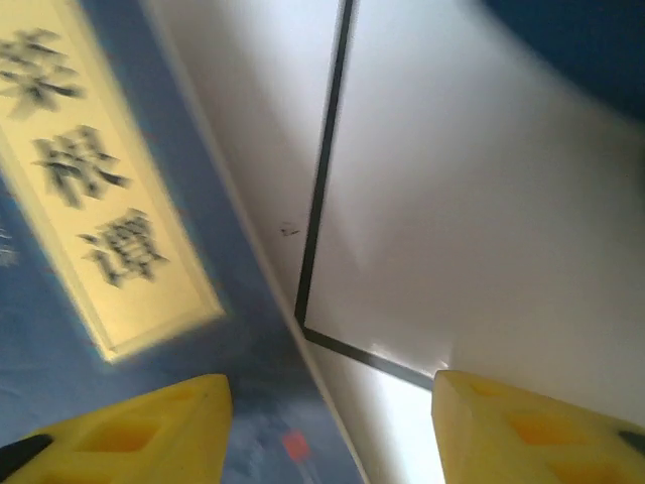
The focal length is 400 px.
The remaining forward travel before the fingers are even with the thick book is 2.5 centimetres.
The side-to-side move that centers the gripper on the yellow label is 5.9 centimetres to the left.
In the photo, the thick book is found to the left of the gripper.
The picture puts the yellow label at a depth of 9.1 centimetres.
